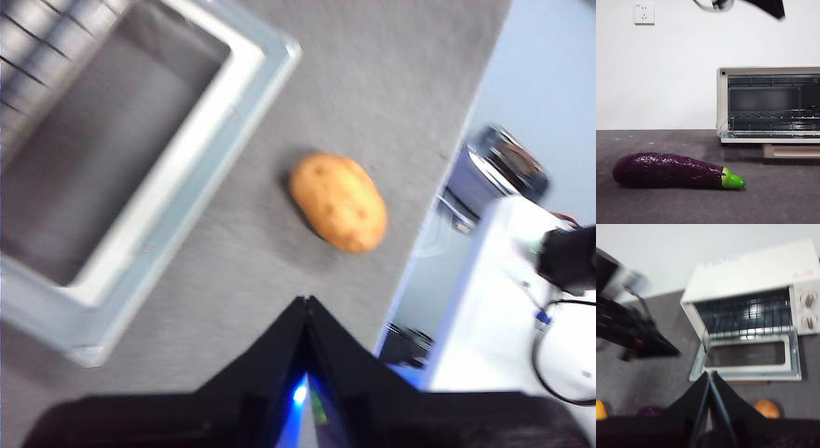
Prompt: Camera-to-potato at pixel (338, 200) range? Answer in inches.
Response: 13.5

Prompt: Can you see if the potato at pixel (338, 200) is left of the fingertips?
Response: No

